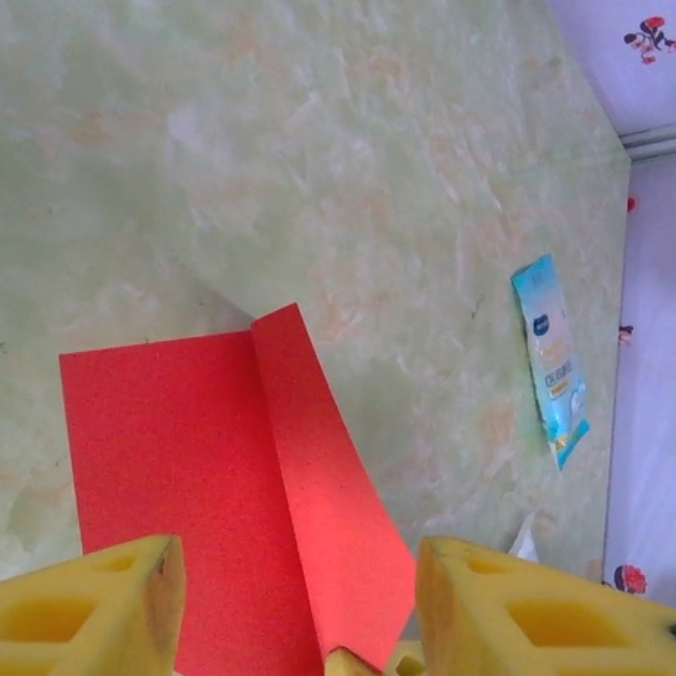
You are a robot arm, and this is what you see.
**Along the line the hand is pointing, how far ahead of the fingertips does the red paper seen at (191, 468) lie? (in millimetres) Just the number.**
109

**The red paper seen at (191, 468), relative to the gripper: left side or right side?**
left

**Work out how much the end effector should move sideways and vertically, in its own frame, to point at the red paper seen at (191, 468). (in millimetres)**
left 44 / down 83

